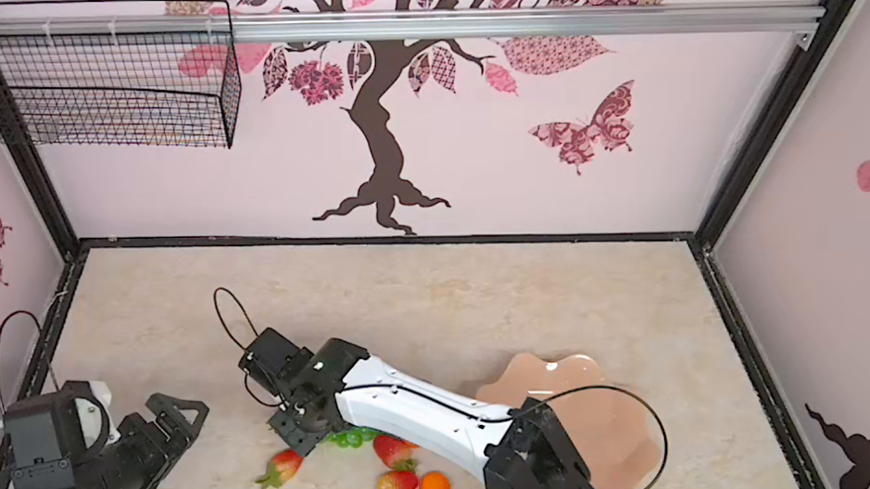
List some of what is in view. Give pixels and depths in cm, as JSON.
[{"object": "black wire basket", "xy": [57, 60], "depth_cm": 94.3}]
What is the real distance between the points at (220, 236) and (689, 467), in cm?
87.6
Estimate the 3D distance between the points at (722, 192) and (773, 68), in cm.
22.3
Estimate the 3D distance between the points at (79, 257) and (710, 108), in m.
1.122
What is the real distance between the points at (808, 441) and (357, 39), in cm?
91.4
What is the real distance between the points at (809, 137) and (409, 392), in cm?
82.6
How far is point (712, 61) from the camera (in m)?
1.032
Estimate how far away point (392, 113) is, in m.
1.095
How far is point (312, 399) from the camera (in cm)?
70.3
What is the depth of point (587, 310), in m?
1.136
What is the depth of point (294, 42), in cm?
98.5
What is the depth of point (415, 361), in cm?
107.2
